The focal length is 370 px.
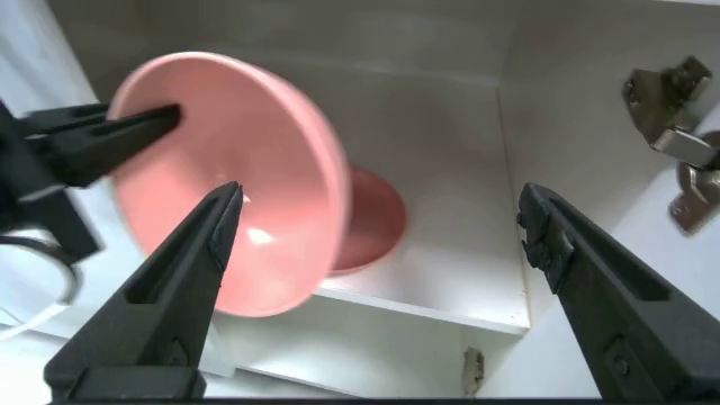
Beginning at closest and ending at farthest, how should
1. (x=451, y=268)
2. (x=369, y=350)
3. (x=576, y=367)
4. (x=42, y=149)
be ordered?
(x=42, y=149)
(x=576, y=367)
(x=451, y=268)
(x=369, y=350)

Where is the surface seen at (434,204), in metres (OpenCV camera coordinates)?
(0.089, -0.001, 0.448)

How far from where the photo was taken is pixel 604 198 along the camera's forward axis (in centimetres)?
28.0

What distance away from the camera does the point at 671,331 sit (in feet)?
0.222

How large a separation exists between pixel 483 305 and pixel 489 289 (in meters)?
0.020

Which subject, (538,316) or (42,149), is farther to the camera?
(538,316)

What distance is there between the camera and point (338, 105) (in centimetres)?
59.1

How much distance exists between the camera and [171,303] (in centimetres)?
7.5

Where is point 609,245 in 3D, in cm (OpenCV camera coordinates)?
(6.1, 1.0, 9.0)

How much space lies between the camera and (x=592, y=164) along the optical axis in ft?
0.999

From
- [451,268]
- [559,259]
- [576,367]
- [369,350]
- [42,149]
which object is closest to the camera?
[559,259]

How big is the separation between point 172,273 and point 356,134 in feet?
1.553

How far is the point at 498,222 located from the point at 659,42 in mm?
232

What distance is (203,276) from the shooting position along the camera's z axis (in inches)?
3.58

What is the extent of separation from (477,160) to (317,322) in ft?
1.236

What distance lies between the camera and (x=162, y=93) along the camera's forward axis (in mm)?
208

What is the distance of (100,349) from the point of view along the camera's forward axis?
0.064m

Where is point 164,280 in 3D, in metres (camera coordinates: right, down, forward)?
(-0.044, 0.017, 0.082)

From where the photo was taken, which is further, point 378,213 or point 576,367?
point 378,213

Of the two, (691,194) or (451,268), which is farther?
(451,268)

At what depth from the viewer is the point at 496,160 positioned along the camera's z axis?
50.8 cm

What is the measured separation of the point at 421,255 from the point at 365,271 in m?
0.064

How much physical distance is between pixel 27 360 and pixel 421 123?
2.778 feet
